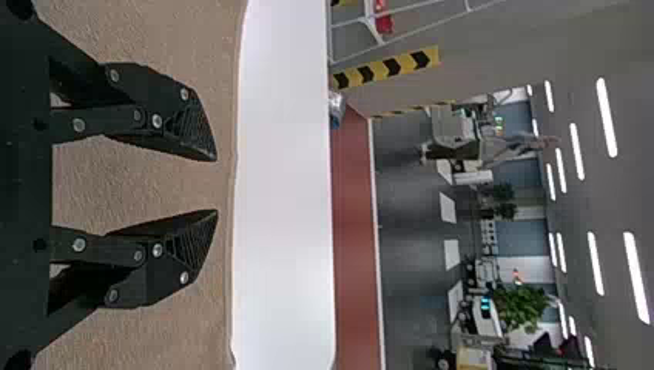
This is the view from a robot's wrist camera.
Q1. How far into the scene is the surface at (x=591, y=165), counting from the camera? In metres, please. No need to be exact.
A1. 6.2

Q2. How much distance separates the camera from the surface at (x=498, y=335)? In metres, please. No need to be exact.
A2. 5.8

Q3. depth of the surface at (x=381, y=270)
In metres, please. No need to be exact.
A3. 3.3

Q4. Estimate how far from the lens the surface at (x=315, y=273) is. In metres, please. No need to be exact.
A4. 0.5

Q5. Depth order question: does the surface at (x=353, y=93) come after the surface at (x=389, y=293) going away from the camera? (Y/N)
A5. N

